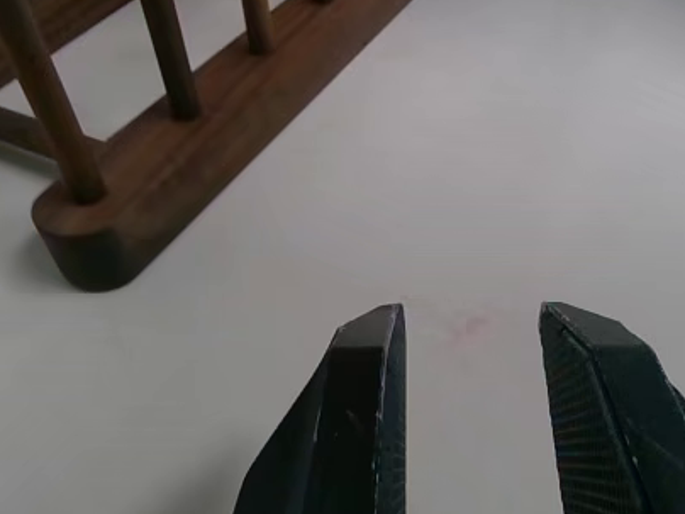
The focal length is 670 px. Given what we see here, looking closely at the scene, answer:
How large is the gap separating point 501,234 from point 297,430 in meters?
0.122

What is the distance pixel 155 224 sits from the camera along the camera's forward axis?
0.179 m

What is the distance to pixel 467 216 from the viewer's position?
0.616 feet

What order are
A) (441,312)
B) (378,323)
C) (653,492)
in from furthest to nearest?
1. (441,312)
2. (378,323)
3. (653,492)

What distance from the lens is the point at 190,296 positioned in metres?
0.174

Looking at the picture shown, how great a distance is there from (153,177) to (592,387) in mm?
134

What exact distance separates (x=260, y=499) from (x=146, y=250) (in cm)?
12.4

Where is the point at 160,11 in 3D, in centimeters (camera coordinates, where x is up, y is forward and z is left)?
(6.2, 17.5, 4.6)

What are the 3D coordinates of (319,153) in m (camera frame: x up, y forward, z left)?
(0.032, 0.211, 0.007)

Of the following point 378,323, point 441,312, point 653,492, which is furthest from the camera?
point 441,312

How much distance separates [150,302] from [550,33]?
18.0 centimetres

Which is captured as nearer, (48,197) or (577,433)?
(577,433)

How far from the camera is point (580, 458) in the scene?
7.5 centimetres

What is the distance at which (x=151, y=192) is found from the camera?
0.571ft

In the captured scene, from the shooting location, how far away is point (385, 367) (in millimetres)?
77

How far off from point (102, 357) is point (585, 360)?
0.398 ft

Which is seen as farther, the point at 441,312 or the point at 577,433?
the point at 441,312

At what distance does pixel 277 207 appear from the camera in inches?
7.69

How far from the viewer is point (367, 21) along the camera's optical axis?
0.246 meters

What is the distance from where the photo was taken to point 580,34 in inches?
9.89

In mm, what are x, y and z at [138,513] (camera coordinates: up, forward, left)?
(-50, 134, 40)

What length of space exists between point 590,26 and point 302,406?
233 mm

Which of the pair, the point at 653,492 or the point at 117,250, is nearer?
the point at 653,492
